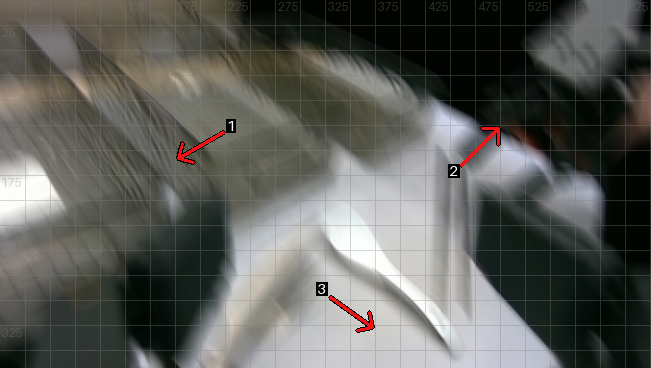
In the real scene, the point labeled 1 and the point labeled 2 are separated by 29.0 cm, point to point.
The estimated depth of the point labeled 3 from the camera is 23.6 cm.
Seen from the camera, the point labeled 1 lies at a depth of 25.7 cm.
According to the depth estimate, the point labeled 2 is 32.1 cm from the camera.
